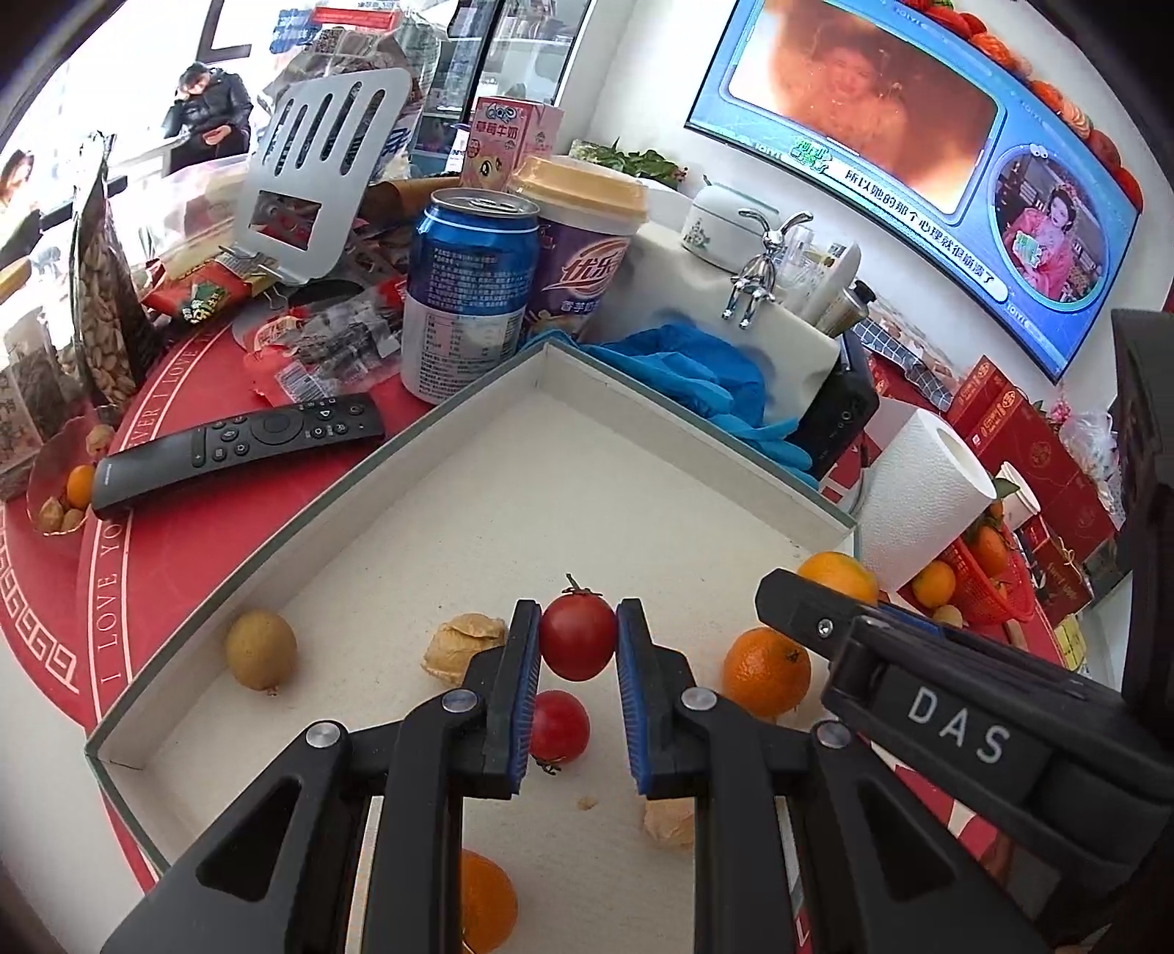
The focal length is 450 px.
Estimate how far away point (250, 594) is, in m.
0.118
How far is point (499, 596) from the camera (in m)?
0.171
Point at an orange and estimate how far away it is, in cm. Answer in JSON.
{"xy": [768, 667], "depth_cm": 14.8}
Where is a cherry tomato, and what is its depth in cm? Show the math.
Pixel: (577, 630)
Endpoints: (553, 671), (602, 597)
Size in pixels = sqrt((602 - 553)**2 + (671 - 597)**2) = 89 px
Real size ~ 2.3 cm
Distance = focal length * real size / size in pixels = 450 * 2.3 / 89 = 11.6 cm
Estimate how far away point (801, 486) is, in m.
0.223
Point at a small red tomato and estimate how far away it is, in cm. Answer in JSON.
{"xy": [560, 733], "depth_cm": 12.3}
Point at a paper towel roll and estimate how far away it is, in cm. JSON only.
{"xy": [927, 485], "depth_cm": 20.0}
